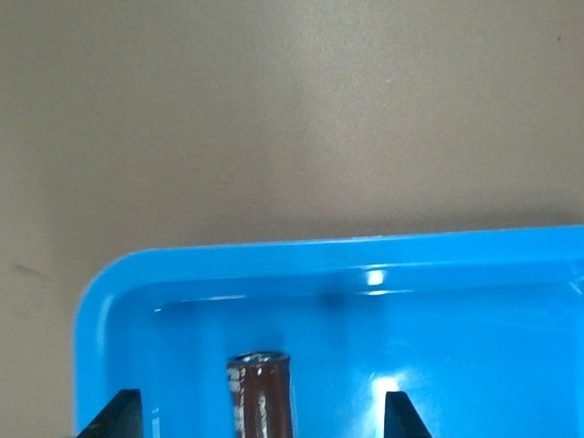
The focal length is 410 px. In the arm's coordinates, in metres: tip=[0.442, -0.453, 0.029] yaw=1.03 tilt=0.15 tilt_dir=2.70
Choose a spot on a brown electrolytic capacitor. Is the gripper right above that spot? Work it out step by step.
Brown electrolytic capacitor: pixel (261, 426)
Where the gripper would land: (265, 403)
Gap right in the picture ≈ -0.002 m
Gap up in the picture ≈ -0.010 m
Picture right, in the arm's axes = (cos(yaw), sin(yaw)) = (cos(1.03), sin(1.03)) = (0.515, 0.857)
Picture up, in the arm's axes = (-sin(yaw), cos(yaw)) = (-0.857, 0.515)
Move = gap right × picture right + gap up × picture up = -0.002 × (0.515, 0.857) + (-0.010) × (-0.857, 0.515) = (0.008, -0.007) m
New position = tip + move = (0.442, -0.453) + (0.008, -0.007) = (0.450, -0.460) m
Distance to move = √(0.008² + (-0.007)²) = 0.011 m
Lined up (within 0.02 m)? 0.011 < 0.02, so yes
